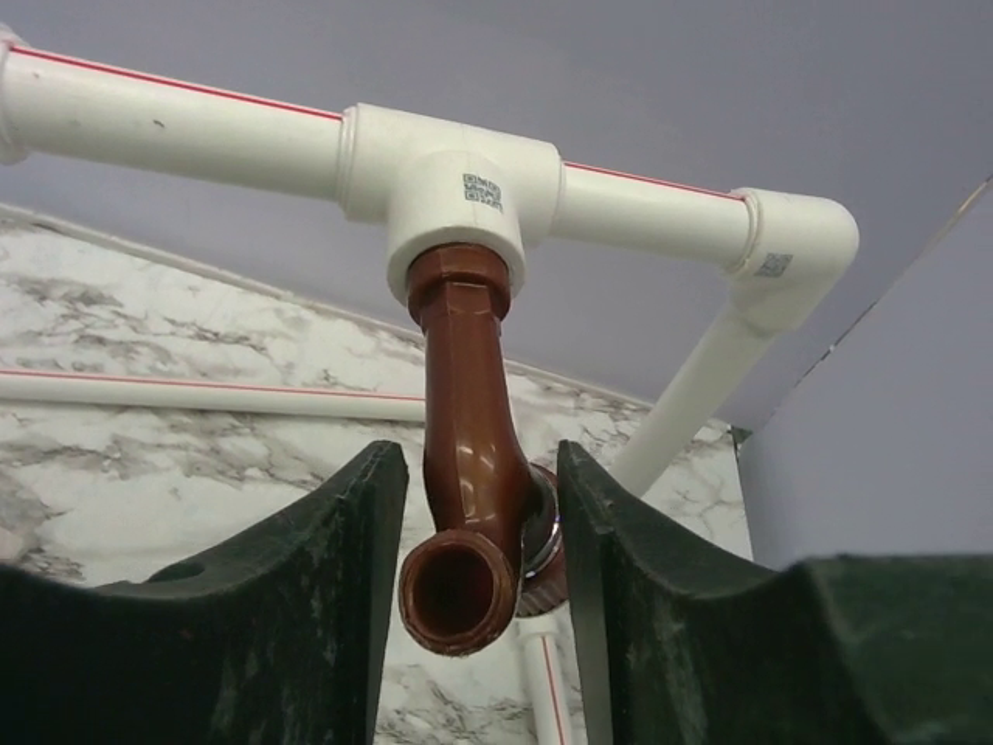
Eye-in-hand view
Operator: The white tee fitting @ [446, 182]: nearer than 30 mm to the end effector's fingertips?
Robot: Nope
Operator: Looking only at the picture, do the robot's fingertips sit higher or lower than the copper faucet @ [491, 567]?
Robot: Higher
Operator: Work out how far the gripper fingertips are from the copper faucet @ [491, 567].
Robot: About 50 mm
